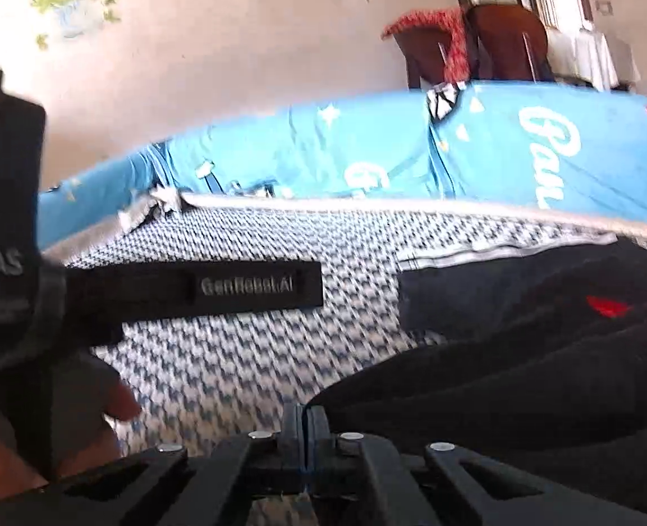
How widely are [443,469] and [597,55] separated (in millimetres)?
2137

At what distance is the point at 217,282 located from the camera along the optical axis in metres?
0.133

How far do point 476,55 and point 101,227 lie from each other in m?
1.510

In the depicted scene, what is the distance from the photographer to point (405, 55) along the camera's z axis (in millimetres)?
1878

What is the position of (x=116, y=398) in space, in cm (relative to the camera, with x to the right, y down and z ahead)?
(-8.8, 5.6, 15.5)

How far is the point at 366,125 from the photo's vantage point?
66.7cm

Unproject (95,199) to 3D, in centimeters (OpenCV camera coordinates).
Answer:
(-52.2, -16.2, 85.9)

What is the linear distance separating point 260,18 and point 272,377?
1688 mm

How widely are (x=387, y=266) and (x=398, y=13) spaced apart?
6.793 feet

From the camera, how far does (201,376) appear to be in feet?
1.202

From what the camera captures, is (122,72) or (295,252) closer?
(295,252)

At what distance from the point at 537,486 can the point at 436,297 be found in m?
0.334

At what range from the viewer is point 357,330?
15.33 inches

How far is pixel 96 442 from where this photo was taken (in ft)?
0.456

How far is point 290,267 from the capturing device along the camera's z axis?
150 mm

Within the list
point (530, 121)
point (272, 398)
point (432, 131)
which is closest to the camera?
point (272, 398)

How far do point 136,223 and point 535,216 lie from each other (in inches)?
31.48

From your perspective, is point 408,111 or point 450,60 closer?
point 408,111

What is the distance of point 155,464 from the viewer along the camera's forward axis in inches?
2.87

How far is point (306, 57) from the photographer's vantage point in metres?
1.718

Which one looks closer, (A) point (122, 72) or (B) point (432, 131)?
(B) point (432, 131)

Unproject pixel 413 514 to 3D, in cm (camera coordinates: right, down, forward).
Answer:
(1.6, 4.0, 5.8)

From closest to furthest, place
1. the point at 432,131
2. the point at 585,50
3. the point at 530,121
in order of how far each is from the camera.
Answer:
1. the point at 530,121
2. the point at 432,131
3. the point at 585,50
